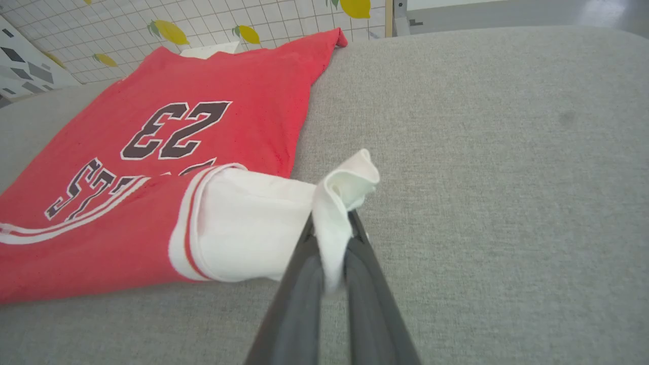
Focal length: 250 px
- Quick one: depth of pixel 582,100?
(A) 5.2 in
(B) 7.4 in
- (B) 7.4 in
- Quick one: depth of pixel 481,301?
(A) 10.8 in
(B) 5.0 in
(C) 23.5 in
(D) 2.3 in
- (B) 5.0 in
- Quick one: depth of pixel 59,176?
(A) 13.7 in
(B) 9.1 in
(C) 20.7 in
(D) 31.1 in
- (B) 9.1 in
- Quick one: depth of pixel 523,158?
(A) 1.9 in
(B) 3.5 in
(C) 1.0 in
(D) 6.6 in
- (D) 6.6 in
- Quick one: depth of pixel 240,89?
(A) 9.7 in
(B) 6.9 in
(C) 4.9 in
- (A) 9.7 in
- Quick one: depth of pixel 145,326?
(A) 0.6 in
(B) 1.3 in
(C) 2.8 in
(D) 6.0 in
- (D) 6.0 in
